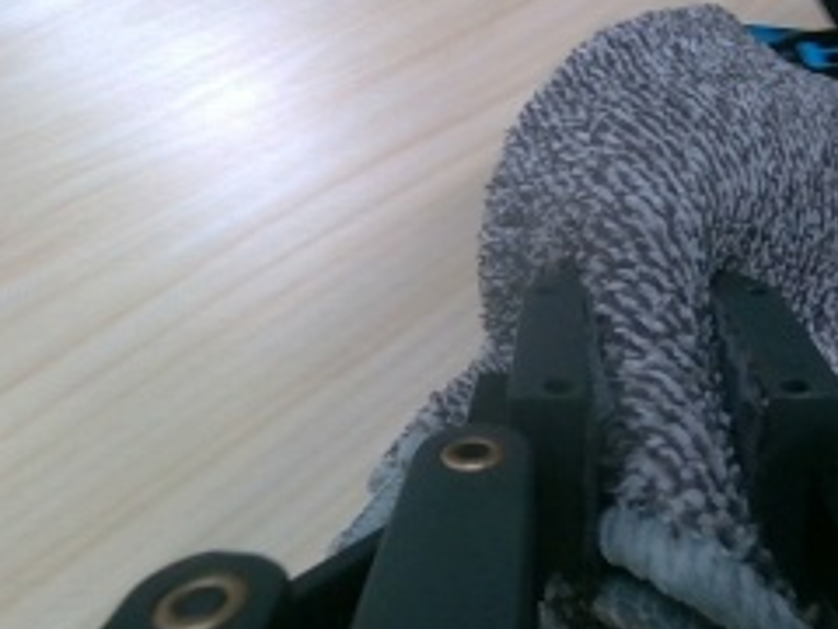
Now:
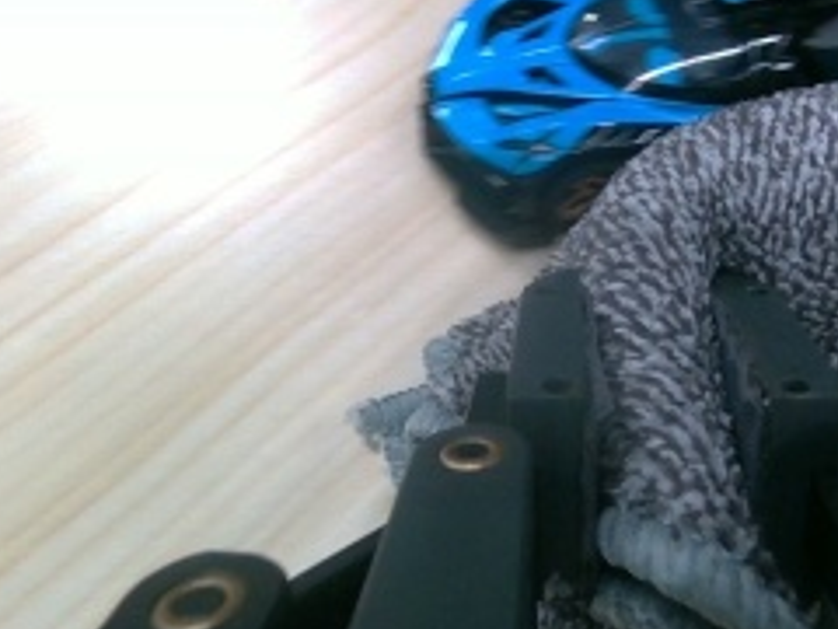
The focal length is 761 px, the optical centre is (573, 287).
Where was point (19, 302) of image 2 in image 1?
[296, 233]
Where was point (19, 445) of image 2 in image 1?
[305, 323]
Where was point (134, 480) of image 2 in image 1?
[386, 352]
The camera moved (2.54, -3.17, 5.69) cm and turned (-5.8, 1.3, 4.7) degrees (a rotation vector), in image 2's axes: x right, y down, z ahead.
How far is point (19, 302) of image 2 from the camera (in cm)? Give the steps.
Same point in image 1: (296, 233)
Lens distortion: small
Corrected for the turn = (296, 233) rotated by (5.8, -1.3, -4.7) degrees = (266, 178)
Shift in x = 266 - 19 = 247 px
Pixels from centre = 266 - 573 = -307 px
Depth = (focal length · move right - pixels from centre · move ahead) / shift = (761 · 2.54 - (-307) · 5.69) / 247 = (1932.94 - (-1746.83)) / 247 = 3679.77 / 247 = 14.9 cm
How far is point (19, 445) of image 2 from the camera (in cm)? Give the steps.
Same point in image 1: (305, 323)
Lens distortion: small
Corrected for the turn = (305, 323) rotated by (5.8, -1.3, -4.7) degrees = (286, 269)
Shift in x = 286 - 19 = 267 px
Pixels from centre = 286 - 573 = -287 px
Depth = (focal length · move right - pixels from centre · move ahead) / shift = (761 · 2.54 - (-287) · 5.69) / 267 = (1932.94 - (-1633.03)) / 267 = 3565.97 / 267 = 13.4 cm
